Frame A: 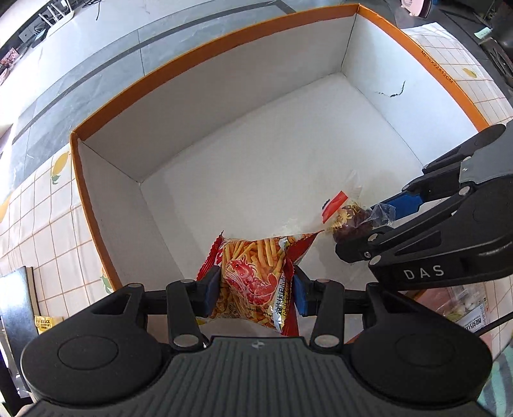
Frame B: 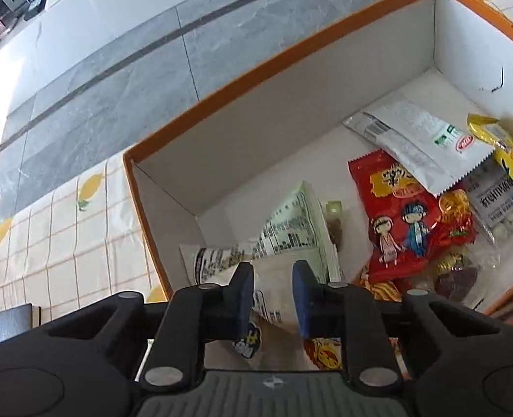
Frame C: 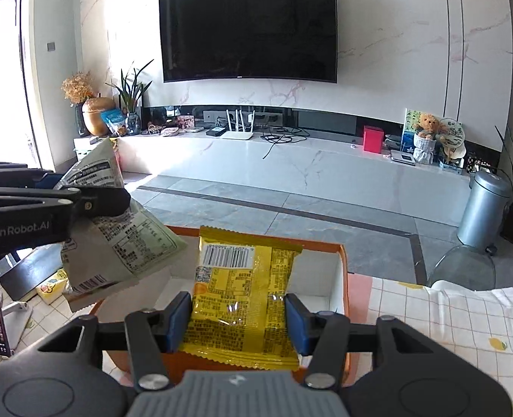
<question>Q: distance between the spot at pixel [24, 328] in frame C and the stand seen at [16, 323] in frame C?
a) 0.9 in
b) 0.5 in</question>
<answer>a</answer>
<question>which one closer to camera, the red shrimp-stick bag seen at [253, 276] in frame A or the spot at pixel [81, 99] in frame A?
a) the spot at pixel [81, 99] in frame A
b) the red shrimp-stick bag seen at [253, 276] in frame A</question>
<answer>b</answer>
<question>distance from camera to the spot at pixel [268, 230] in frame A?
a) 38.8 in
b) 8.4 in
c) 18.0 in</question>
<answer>b</answer>
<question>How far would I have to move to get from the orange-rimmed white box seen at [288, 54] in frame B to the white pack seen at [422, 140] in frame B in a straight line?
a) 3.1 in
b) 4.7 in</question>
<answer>b</answer>
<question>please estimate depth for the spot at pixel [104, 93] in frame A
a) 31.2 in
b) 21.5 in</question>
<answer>a</answer>
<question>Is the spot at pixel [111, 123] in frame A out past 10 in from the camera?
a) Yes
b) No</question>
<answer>b</answer>
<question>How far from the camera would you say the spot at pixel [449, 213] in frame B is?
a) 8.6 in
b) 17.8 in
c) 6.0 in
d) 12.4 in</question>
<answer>a</answer>
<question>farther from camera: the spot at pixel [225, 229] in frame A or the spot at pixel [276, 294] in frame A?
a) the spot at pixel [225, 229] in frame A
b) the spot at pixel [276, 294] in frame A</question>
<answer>a</answer>
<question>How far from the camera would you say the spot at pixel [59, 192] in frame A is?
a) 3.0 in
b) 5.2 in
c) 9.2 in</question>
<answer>c</answer>
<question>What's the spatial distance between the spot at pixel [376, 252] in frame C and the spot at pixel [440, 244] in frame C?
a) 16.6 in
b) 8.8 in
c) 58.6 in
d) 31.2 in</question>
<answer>a</answer>
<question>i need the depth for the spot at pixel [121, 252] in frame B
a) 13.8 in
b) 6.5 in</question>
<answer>a</answer>
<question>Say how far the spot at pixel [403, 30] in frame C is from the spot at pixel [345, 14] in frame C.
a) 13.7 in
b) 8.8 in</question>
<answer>a</answer>
